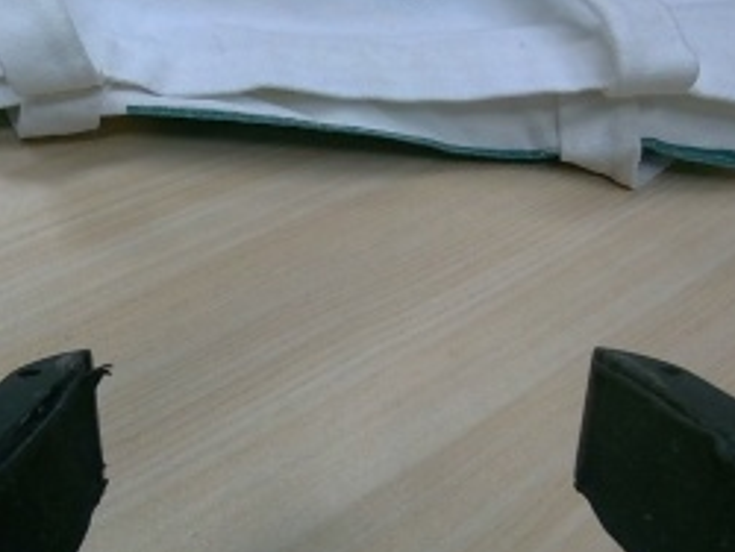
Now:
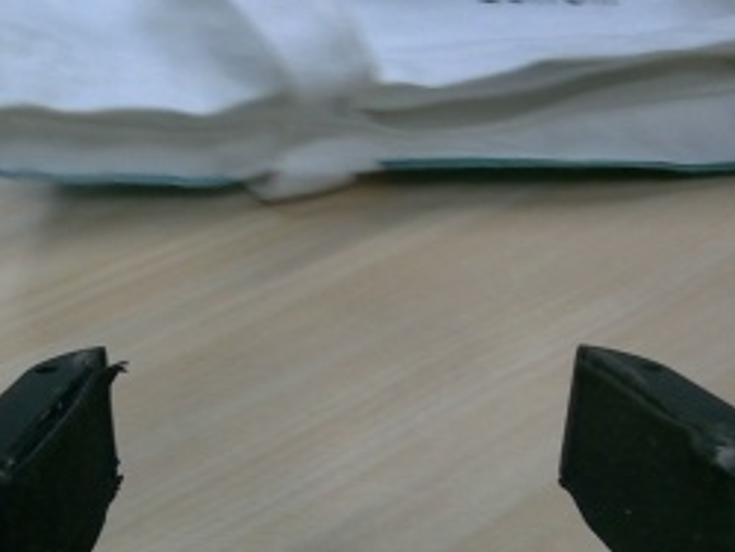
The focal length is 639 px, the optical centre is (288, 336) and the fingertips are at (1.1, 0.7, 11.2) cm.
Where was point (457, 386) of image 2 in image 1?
[336, 361]
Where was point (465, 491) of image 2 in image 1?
[342, 469]
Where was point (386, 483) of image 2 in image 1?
[261, 461]
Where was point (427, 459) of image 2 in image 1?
[304, 436]
